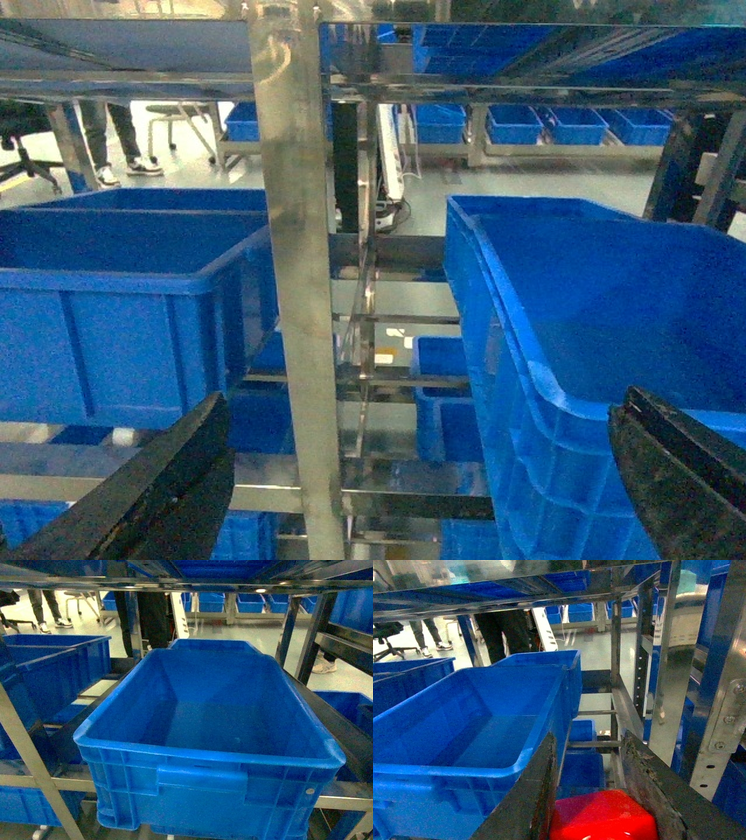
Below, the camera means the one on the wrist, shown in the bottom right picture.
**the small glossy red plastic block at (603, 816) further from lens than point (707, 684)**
nope

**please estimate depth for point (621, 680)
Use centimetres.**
~106.4 centimetres

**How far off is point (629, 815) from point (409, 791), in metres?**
~0.315 metres

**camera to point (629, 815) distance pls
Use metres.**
~0.073 metres

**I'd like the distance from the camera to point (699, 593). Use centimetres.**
~22.5 centimetres

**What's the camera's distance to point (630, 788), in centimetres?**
~8.9 centimetres

